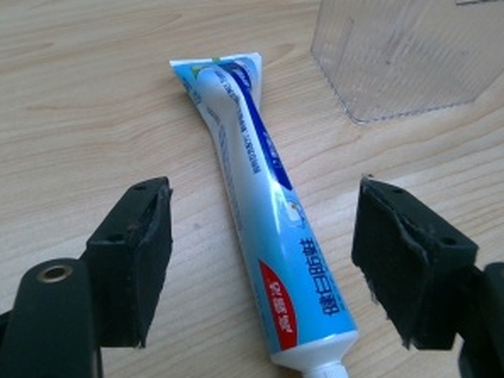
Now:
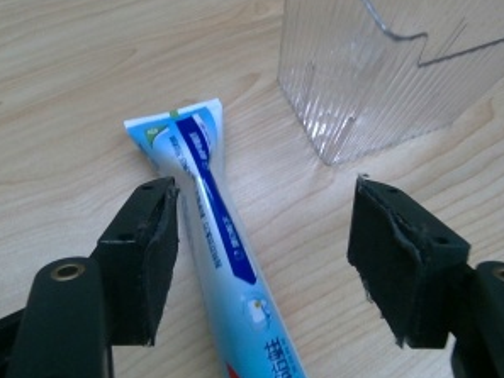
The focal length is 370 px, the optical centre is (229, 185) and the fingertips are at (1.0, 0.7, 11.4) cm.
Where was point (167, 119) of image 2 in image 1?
[209, 62]
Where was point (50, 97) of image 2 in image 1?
[98, 43]
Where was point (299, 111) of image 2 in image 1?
[331, 76]
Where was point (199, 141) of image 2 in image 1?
[242, 74]
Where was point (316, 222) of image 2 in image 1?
[344, 169]
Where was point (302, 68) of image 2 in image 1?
[336, 41]
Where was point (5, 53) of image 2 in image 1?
[61, 6]
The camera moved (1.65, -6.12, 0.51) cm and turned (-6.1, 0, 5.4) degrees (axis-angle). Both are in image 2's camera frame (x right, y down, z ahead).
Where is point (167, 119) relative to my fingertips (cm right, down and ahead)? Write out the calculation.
Match in image 1: (209, 62)
Lens distortion: small
Corrected for the turn = (209, 62) rotated by (6.1, 0, -5.4) degrees = (194, 19)
Disparity in y = 19 - 119 = -100 px
Pixels from centre = 19 - 185 = -166 px
Depth = (focal length * move down - pixels from centre * move ahead) / disparity = (370 * (-6.12) - (-166) * 0.51) / (-100) = (-2264.4 - (-84.66)) / (-100) = -2179.74 / (-100) = 21.8 cm
Right of the camera = (x - centre x) * depth / focal length = (167 - 229) * 21.8 / 370 = -3.7 cm
Down from the camera = (y - centre y) * depth / focal length = (119 - 185) * 21.8 / 370 = -3.9 cm
Offset = (right, down, depth) - fingertips = (-3.7, -3.9, 21.8) - (1.0, 0.7, 11.4) = (-4.7, -4.6, 10.4) cm
Is that point where the fingertips would close? no
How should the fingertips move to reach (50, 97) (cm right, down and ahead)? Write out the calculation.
Match in image 1: (98, 43)
Lens distortion: small
Corrected for the turn = (98, 43) rotated by (6.1, 0, -5.4) degrees = (77, 10)
Disparity in y = 10 - 97 = -87 px
Pixels from centre = 10 - 185 = -175 px
Depth = (focal length * move down - pixels from centre * move ahead) / disparity = (370 * (-6.12) - (-175) * 0.51) / (-87) = (-2264.4 - (-89.25)) / (-87) = -2175.15 / (-87) = 25.0 cm
Right of the camera ≈ -12.2 cm
Down from the camera ≈ -6.0 cm
Offset = (right, down, depth) - fingertips = (-12.2, -6.0, 25.0) - (1.0, 0.7, 11.4) = (-13.2, -6.7, 13.6) cm
Is that point where the fingertips would close? no
